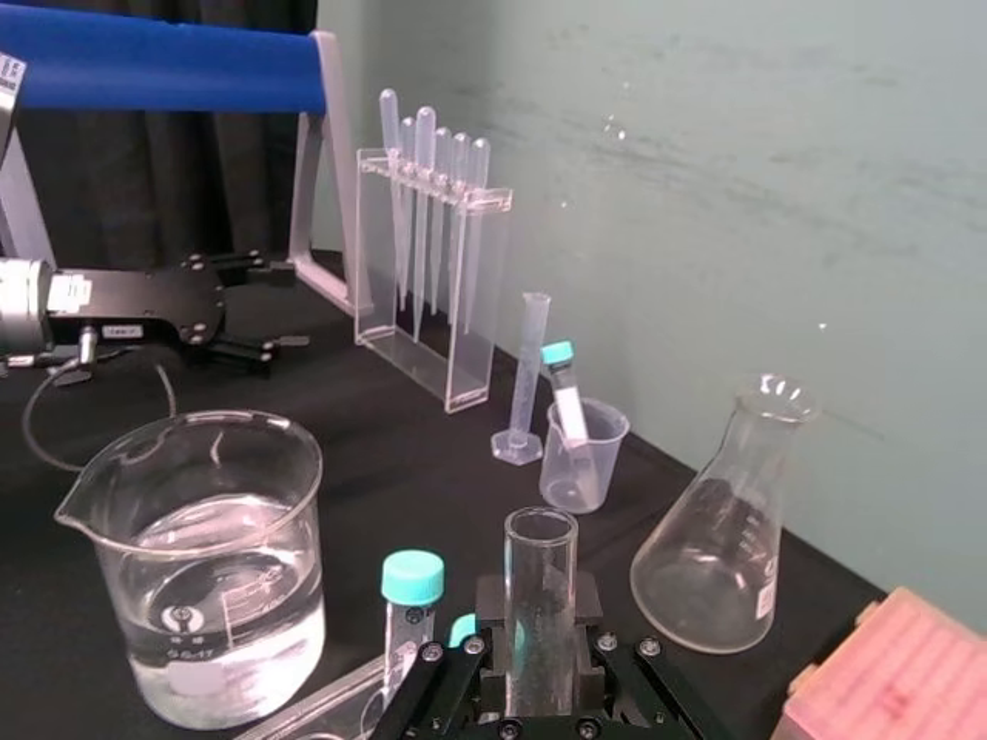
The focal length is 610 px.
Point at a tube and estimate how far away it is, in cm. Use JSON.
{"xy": [546, 646], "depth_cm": 14.5}
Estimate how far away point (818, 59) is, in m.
0.58
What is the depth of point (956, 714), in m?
0.27
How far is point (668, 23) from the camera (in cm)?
69.0
